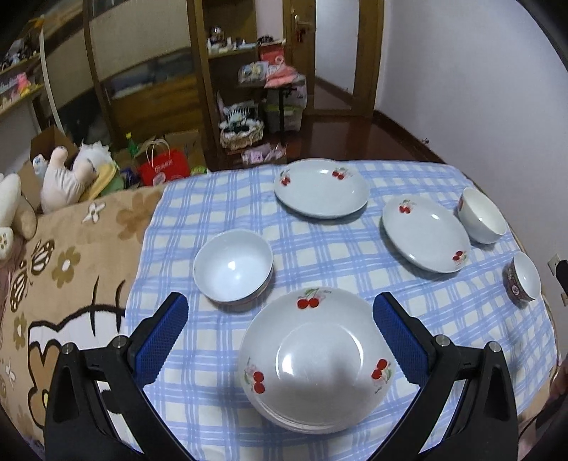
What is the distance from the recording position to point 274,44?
3.844ft

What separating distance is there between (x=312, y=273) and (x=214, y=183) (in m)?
0.305

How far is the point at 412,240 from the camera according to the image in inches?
13.27

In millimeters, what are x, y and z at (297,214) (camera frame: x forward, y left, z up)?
(389, -28, 31)

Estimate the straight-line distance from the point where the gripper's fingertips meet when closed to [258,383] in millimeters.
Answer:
163

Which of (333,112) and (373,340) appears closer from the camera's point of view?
(373,340)

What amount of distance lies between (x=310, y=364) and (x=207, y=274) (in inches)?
7.26

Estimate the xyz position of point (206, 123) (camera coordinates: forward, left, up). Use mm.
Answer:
(1198, 470, 678)

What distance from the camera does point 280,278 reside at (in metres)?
0.313

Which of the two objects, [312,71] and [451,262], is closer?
[451,262]

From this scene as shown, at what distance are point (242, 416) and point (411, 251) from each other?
13.71 inches

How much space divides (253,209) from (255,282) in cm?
15.0

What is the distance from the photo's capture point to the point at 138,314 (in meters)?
0.263

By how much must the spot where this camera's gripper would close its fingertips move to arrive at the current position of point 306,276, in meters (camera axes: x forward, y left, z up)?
(0.178, -0.036, -0.030)

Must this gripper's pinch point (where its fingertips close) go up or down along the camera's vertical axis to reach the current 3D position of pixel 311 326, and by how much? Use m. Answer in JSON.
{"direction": "down", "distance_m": 0.089}

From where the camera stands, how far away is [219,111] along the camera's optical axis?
48.22 inches

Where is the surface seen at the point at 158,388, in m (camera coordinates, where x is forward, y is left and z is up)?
(0.199, 0.163, -0.209)

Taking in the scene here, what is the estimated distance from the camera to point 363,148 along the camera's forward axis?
149.4cm

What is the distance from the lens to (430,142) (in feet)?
4.270

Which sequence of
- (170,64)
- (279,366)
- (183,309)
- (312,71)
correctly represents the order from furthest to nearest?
(312,71) → (170,64) → (279,366) → (183,309)

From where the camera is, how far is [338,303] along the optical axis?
10.57 inches

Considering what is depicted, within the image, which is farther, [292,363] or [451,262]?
[451,262]

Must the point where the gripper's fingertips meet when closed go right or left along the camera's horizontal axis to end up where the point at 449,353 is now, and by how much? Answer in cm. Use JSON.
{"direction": "right", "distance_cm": 6.1}

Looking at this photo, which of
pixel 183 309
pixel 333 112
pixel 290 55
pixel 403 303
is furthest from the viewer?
pixel 333 112

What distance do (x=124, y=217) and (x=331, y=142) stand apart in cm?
148.0

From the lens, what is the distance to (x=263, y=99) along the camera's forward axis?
1.391 metres

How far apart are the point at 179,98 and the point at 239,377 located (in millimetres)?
1438
